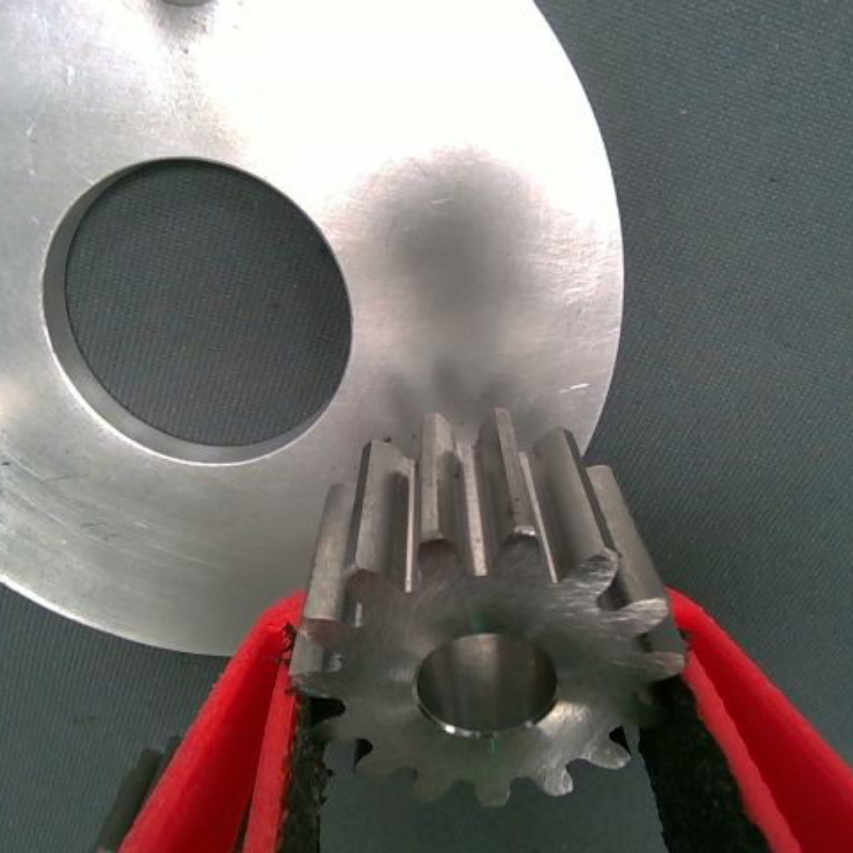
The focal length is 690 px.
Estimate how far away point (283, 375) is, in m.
0.115
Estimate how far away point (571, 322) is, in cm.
10.8
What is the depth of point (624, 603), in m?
0.069
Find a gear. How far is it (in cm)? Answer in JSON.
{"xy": [487, 629], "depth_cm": 7.1}
